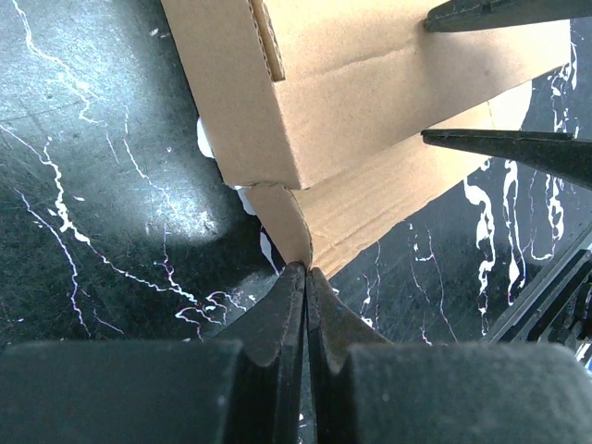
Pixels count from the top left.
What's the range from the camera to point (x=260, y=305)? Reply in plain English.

The image puts point (x=260, y=305) at a depth of 102 millimetres.

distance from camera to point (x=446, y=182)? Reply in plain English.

The distance from the camera to point (x=446, y=182) comes out to 207 millimetres.

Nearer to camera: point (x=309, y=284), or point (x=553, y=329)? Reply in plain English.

Of point (x=553, y=329) and point (x=309, y=284), the one nearer the lens is point (x=309, y=284).

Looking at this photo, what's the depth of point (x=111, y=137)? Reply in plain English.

The depth of point (x=111, y=137) is 132 millimetres.

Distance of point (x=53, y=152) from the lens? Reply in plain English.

Point (x=53, y=152) has a depth from the camera of 124 millimetres.

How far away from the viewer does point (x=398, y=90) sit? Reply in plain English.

Point (x=398, y=90) appears at a camera distance of 133 millimetres.

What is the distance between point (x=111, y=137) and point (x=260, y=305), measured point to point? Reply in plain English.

In the real scene, point (x=111, y=137) and point (x=260, y=305) are separated by 77 millimetres, point to point.

